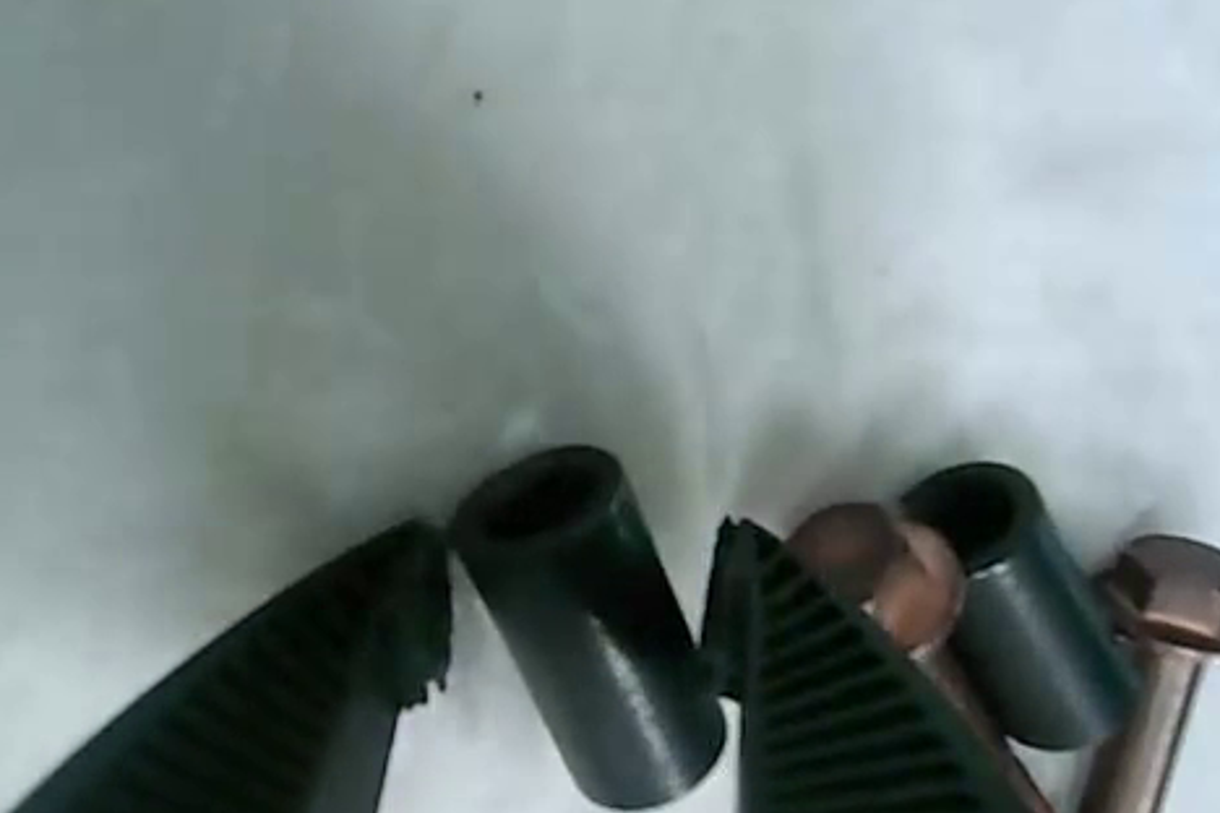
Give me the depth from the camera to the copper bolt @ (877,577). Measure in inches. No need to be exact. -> 6 inches
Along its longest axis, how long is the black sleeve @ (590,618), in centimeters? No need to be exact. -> 4 centimeters
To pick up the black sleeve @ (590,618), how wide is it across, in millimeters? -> 19 millimeters
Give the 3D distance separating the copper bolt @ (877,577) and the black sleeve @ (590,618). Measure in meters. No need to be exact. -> 0.04 meters
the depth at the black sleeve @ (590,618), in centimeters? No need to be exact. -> 12 centimeters
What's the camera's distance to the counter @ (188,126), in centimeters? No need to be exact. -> 11 centimeters
